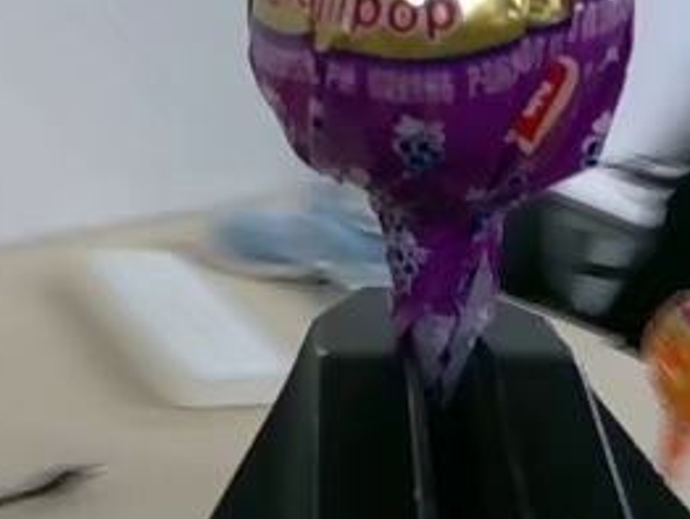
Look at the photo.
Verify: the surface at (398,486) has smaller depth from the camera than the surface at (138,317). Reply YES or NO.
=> YES.
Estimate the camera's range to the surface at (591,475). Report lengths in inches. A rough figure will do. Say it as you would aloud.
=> Three inches.
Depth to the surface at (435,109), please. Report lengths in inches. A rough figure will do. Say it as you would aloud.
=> Three inches.
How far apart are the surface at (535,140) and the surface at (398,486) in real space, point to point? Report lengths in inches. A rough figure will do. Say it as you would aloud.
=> One inch.
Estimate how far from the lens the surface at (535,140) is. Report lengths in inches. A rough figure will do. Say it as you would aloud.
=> Three inches.
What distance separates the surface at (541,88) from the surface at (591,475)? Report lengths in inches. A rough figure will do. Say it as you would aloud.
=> One inch.
